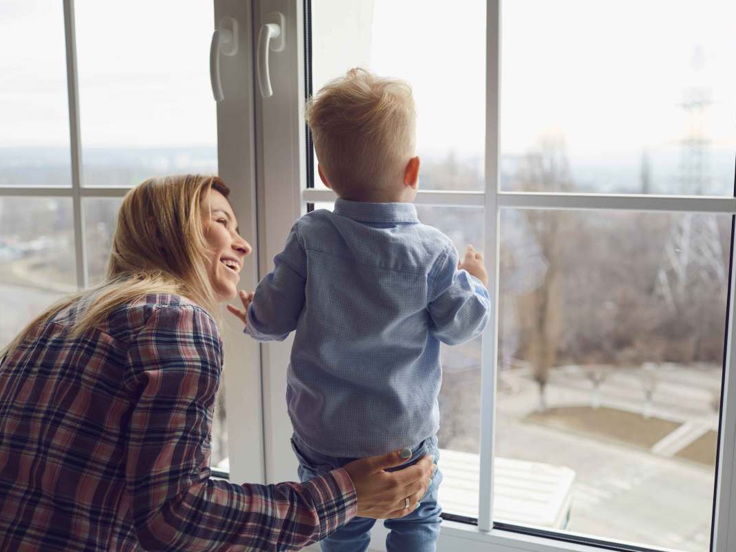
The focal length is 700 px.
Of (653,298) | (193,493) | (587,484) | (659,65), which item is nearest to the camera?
(193,493)

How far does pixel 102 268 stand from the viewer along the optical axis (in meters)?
1.46

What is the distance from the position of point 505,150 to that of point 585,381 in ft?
4.60

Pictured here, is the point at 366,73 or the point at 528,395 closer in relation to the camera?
the point at 366,73

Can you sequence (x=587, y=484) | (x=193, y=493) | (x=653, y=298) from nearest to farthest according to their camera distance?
(x=193, y=493), (x=587, y=484), (x=653, y=298)

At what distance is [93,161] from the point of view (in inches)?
54.8

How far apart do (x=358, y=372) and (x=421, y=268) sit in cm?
16

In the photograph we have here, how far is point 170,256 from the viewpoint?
3.25 ft

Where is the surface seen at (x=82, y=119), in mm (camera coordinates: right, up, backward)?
(-558, 307, -1370)

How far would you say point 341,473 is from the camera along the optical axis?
89 cm

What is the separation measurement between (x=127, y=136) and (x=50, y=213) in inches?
11.2

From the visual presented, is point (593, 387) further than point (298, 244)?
Yes

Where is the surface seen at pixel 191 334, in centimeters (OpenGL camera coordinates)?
(-22, -7, -85)

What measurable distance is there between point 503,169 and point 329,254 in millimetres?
376

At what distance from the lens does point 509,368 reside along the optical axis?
61.9 inches

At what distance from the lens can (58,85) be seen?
1.43 metres

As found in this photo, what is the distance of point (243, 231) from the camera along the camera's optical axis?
1.23 m

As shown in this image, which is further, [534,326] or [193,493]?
[534,326]

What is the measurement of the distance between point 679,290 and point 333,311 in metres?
1.35

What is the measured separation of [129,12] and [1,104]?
1.31 ft

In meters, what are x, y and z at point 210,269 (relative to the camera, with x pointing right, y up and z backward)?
(-0.24, 0.01, -1.05)

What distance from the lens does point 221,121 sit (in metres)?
1.22

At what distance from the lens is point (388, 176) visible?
0.91 m
